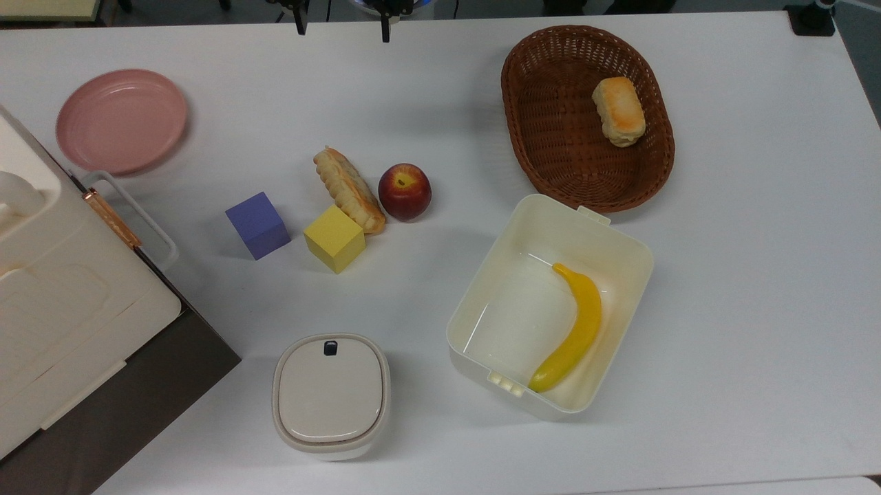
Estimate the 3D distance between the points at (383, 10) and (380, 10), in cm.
0.2
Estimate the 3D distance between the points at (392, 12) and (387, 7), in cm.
1.0
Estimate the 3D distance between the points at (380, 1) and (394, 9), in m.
0.019
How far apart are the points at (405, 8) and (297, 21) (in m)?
0.121
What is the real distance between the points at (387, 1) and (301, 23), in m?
0.100
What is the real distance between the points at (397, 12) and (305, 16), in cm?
11.2
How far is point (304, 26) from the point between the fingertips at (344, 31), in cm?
4.3
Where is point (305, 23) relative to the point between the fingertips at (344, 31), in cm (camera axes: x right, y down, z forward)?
-4.2, -0.8, -0.4
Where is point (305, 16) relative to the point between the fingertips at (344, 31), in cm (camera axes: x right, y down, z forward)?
-4.1, -1.4, -0.7
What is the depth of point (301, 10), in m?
0.653
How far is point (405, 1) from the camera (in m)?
0.617
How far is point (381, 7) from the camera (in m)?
0.627
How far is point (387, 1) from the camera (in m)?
0.635
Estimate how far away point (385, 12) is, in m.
0.631
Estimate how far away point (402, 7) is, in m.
0.624
